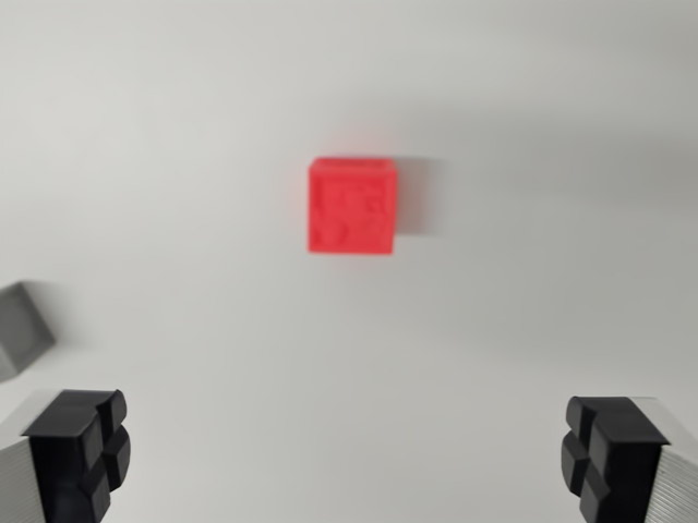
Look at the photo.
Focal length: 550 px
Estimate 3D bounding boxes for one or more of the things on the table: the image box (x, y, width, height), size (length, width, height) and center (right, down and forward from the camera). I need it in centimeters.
1. red cube: [309, 158, 88, 96]; [5.5, 5.3, 5.2]; [0.3, -3.9, 36.3] cm

